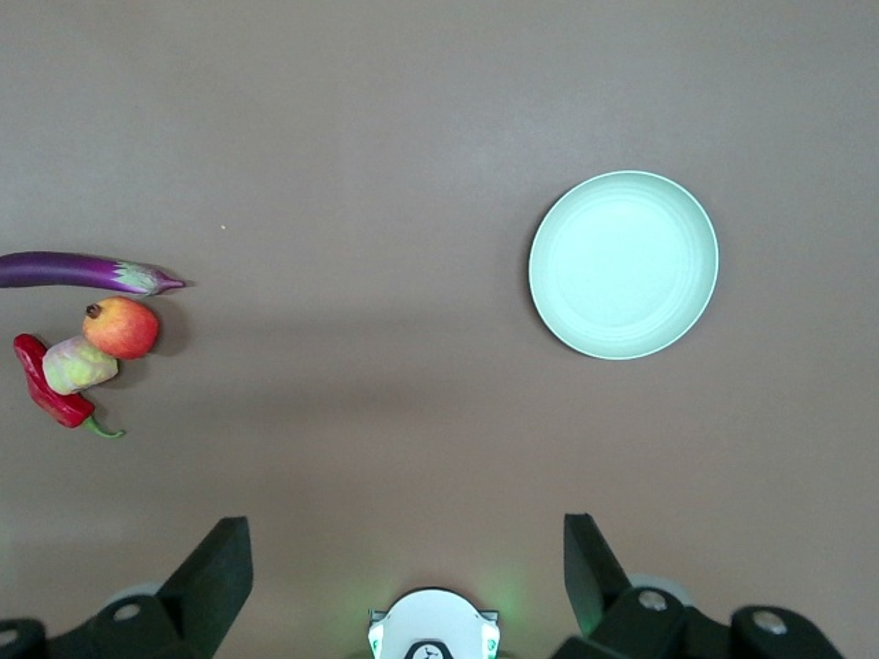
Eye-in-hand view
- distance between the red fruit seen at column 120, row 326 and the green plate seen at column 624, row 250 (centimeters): 61
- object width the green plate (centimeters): 22
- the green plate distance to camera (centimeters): 64
